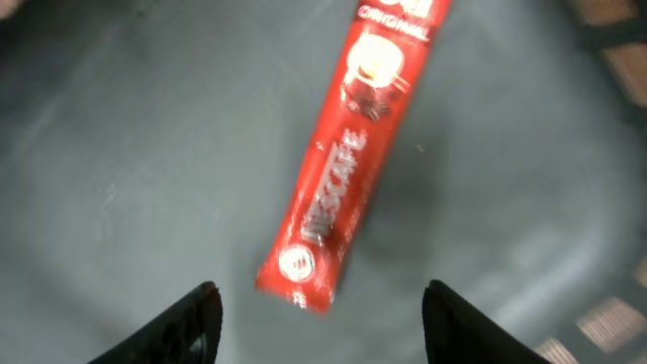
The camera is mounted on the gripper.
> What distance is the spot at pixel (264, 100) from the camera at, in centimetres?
12.9 centimetres.
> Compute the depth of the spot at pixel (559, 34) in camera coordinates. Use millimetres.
128 millimetres.
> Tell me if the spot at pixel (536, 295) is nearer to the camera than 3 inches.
No.
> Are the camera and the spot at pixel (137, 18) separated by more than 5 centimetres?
Yes.
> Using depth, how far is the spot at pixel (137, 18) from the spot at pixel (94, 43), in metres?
0.019 metres.
